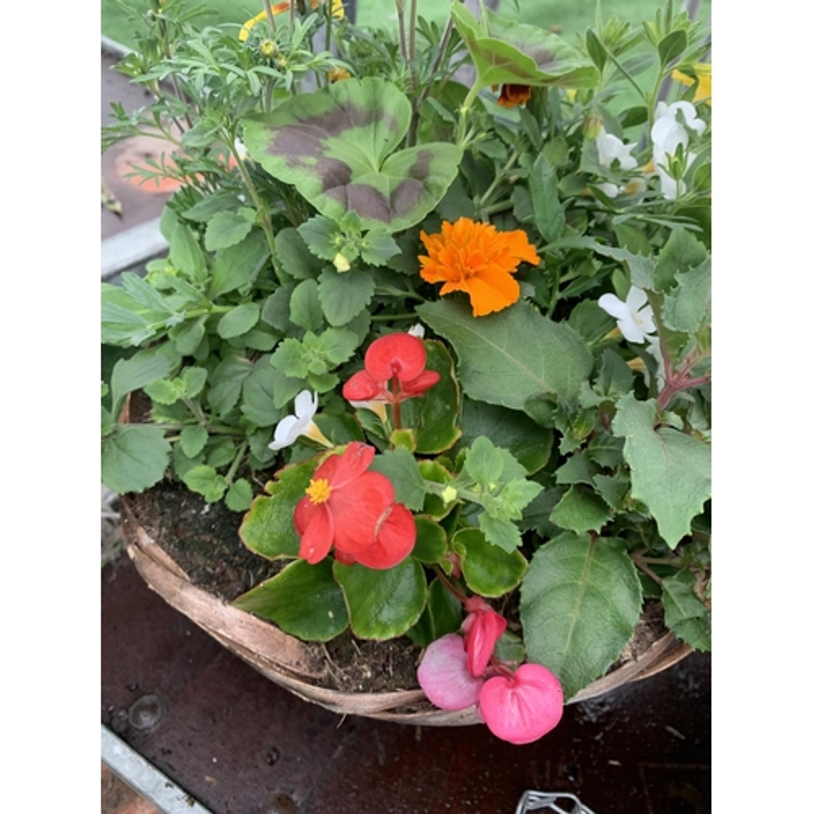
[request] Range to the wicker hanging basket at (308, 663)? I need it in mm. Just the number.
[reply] 588
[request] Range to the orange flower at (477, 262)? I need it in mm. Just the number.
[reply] 582
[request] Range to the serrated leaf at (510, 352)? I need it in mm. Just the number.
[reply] 608
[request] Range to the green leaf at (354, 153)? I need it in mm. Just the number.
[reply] 593
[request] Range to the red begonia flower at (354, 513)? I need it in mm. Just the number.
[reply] 488
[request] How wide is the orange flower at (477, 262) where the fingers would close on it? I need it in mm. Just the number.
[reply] 56
